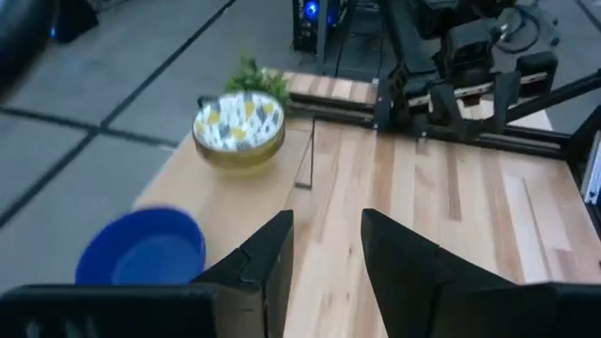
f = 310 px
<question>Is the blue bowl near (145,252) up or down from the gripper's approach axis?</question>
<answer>down</answer>
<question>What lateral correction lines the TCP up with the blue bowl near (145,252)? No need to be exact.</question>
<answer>20 centimeters left</answer>
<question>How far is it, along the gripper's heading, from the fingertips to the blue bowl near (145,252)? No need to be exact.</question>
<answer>~22 centimeters</answer>
